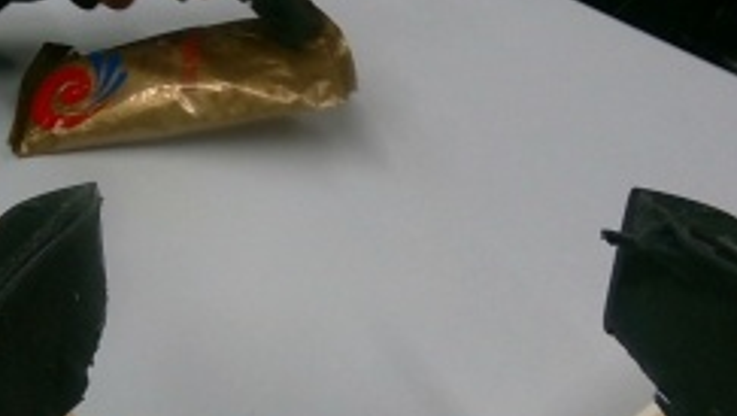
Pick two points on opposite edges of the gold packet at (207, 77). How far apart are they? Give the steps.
True span ≈ 19.6 cm
Edge pixels: (20, 102), (351, 58)
Apparent span = √((351 − 20)² + (102 − 58)²) = 334 px
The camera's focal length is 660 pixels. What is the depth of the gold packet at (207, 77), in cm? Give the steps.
Distance from the camera = focal length × true span ÷ apparent span = 660 × 19.6 ÷ 334 = 38.7 cm
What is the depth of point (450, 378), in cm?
27.0
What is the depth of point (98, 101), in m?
0.38
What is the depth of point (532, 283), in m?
0.31
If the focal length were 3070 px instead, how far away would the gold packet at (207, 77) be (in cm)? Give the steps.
Distance from the camera = focal length × true span ÷ apparent span = 3070 × 19.6 ÷ 334 = 180.2 cm
